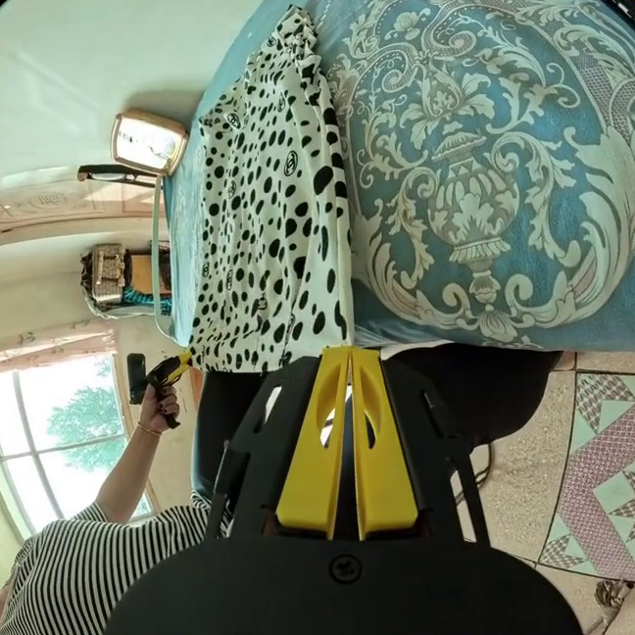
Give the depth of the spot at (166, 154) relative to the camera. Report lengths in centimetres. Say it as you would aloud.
One hundred thirteen centimetres

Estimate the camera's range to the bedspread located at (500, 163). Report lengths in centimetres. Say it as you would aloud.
Fifteen centimetres

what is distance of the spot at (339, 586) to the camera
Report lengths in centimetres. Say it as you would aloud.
Three centimetres

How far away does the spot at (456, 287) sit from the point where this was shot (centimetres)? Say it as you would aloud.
Eighteen centimetres

